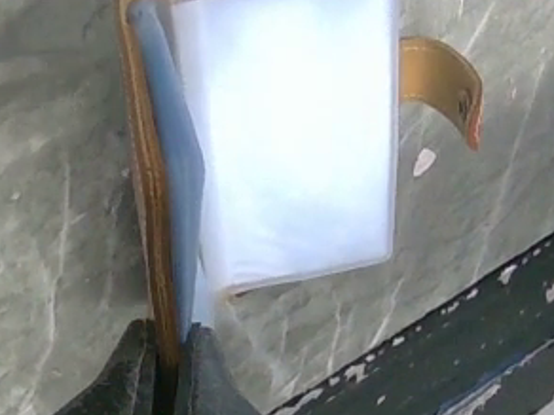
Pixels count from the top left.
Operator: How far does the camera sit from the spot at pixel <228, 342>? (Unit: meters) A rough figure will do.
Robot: 0.25 meters
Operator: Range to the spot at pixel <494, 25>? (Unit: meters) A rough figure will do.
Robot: 0.26 meters
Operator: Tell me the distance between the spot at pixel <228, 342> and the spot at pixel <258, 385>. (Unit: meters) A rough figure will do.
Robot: 0.03 meters
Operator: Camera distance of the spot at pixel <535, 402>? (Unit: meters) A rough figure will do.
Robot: 0.39 meters
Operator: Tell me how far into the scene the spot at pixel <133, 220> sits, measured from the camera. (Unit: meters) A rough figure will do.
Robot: 0.21 meters
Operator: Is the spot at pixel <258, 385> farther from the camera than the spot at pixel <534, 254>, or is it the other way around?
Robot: the spot at pixel <534, 254>
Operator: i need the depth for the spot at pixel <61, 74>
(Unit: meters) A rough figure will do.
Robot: 0.18 meters
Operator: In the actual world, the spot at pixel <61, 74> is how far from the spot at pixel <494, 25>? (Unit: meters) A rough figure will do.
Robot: 0.15 meters
